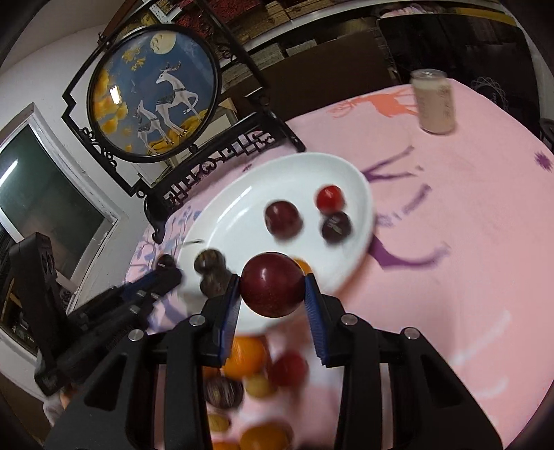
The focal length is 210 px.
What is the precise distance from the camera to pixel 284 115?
101.7 cm

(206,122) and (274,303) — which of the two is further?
(206,122)

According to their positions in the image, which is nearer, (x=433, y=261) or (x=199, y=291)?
(x=433, y=261)

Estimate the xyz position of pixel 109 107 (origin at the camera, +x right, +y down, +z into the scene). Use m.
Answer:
(-0.345, -0.250, 0.293)

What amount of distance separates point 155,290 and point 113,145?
394mm

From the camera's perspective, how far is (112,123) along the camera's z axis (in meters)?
0.316

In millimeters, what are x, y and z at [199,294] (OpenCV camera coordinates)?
(-89, 82, 235)

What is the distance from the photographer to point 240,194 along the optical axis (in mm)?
336

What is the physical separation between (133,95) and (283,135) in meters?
0.335

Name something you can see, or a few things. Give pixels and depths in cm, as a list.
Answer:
- red fruit (289, 369): 13.1 cm
- dark red plum (273, 285): 10.6 cm

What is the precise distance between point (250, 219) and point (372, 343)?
0.837 ft

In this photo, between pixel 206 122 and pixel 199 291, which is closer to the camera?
pixel 199 291

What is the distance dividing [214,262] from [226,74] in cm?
114.5

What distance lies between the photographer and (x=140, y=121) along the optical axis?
338 mm

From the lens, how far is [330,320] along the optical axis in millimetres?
79

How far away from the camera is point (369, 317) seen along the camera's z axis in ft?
0.480

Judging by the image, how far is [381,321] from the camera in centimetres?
13.9

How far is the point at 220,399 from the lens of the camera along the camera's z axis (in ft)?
0.448
